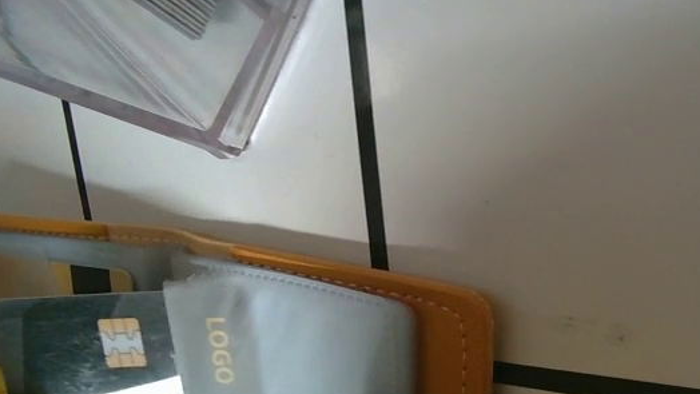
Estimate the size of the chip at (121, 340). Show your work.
Actual size ≈ 1.0 cm
Opposite edges: (117, 320), (127, 367)
Size in the image = √((127 − 117)² + (367 − 320)²) = 48 px
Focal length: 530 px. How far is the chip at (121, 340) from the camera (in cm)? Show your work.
Distance from the camera = focal length × actual size ÷ size in the image = 530 × 1.0 ÷ 48 = 11.0 cm
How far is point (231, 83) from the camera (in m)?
0.11
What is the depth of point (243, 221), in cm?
11.5
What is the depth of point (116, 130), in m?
0.13
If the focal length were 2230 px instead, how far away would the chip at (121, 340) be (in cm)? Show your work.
Distance from the camera = focal length × actual size ÷ size in the image = 2230 × 1.0 ÷ 48 = 46.5 cm
